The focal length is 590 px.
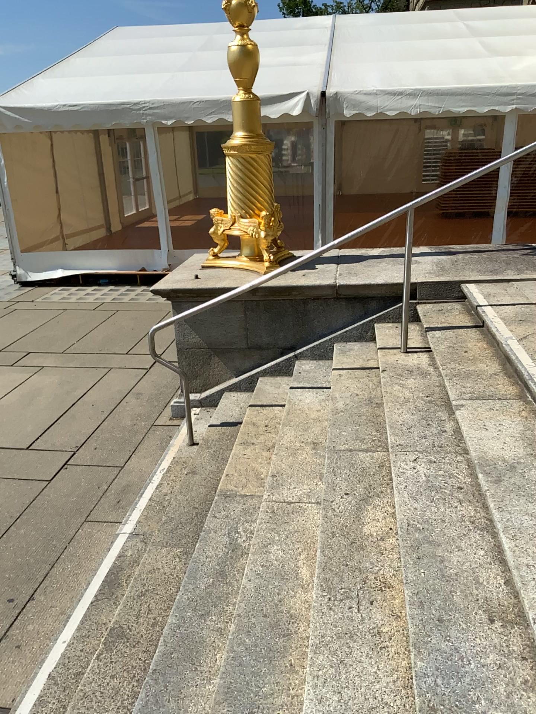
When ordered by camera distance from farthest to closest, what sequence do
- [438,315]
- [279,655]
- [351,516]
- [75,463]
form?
[75,463] > [438,315] > [351,516] > [279,655]

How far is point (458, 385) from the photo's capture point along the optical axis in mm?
2986

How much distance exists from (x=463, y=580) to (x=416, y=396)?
4.67ft

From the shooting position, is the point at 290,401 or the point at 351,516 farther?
the point at 290,401

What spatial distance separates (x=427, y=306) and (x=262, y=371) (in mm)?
1358

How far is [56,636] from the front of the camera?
2729 millimetres

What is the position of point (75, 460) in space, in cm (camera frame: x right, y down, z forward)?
(-144, 84, 447)

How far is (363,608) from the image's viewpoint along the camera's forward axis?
198cm

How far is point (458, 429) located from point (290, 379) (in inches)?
72.7

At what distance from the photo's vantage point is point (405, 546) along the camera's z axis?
6.74 feet

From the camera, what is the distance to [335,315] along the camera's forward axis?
15.0 feet

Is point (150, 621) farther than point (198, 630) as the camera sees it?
Yes

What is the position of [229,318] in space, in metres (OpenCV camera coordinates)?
(-0.30, -0.25, 4.72)

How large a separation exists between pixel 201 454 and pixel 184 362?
1223 millimetres

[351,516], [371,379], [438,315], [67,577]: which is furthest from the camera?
[438,315]

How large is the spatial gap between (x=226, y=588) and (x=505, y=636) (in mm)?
1181

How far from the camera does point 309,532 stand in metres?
2.54

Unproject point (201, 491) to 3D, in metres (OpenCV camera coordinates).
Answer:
(-0.38, 0.82, 3.45)

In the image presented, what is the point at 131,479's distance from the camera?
13.5 feet

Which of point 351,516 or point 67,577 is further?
point 67,577

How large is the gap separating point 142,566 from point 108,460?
1.62 meters

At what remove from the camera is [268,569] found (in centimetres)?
244

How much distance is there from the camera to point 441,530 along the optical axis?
212 cm
